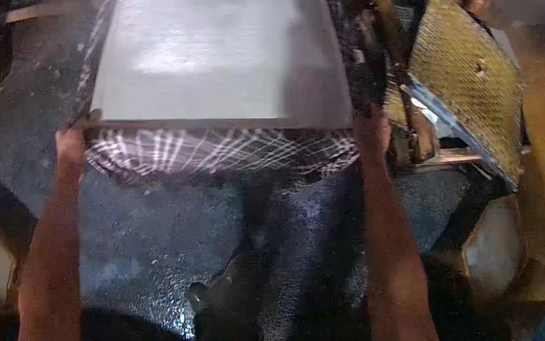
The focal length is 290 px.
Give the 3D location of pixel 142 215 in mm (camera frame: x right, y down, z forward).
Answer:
(-525, 198, 1103)

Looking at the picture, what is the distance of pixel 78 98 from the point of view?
0.430 meters

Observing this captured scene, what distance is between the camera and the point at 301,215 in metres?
1.221

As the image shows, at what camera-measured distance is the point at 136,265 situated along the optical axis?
1.048m

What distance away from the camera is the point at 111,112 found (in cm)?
48.2

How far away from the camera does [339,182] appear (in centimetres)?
124.0

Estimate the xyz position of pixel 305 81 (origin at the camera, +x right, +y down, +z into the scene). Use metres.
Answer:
(0.068, -0.170, 0.547)

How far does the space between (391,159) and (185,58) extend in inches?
25.55

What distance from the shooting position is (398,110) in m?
0.729

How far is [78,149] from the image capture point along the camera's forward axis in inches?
16.07

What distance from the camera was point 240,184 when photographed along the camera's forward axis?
1160 millimetres

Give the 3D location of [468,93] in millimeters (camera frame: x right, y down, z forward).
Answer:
(546, -182, 642)

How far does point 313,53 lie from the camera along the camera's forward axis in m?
0.574
